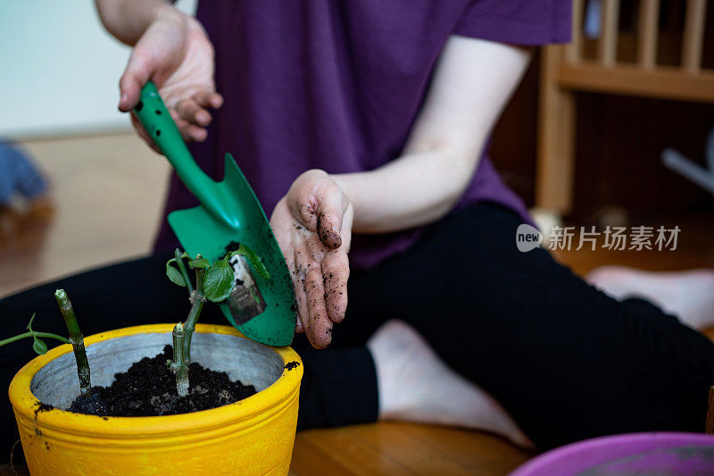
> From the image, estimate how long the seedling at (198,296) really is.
12.6 cm
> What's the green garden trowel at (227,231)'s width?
8.0 cm
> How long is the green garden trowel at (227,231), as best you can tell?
27.5 cm
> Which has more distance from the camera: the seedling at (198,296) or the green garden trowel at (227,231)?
The green garden trowel
